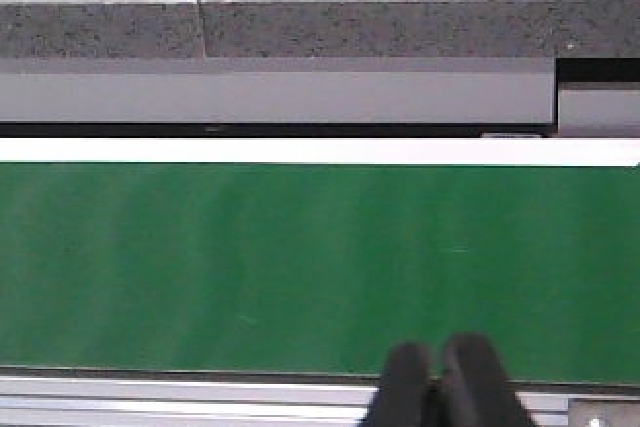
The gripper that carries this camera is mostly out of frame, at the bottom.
Along the gripper's pointing direction, the green conveyor belt seen at 320,264 lies ahead of the fingertips by 23 cm.
